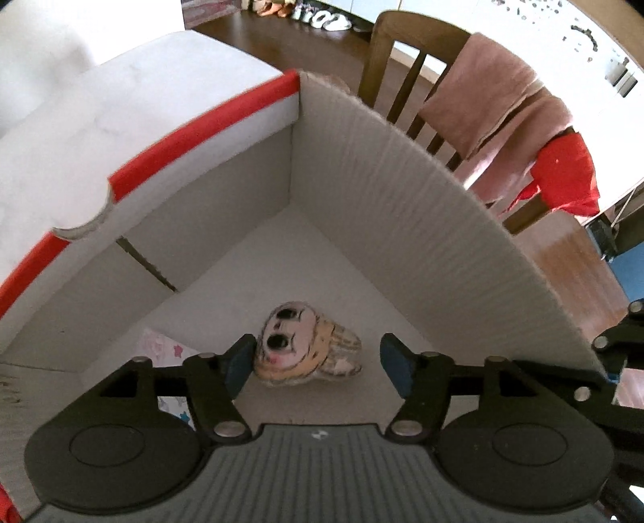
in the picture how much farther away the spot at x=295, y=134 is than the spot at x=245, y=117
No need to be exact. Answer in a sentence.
The additional distance from the camera to the spot at x=295, y=134, beyond the spot at x=245, y=117, is 37 millimetres.
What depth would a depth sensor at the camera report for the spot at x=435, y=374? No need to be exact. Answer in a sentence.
The distance from the camera to the spot at x=435, y=374 is 84 millimetres.
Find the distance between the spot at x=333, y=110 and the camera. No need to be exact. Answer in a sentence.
Along the camera's viewing axis, the spot at x=333, y=110 is 120 millimetres out.
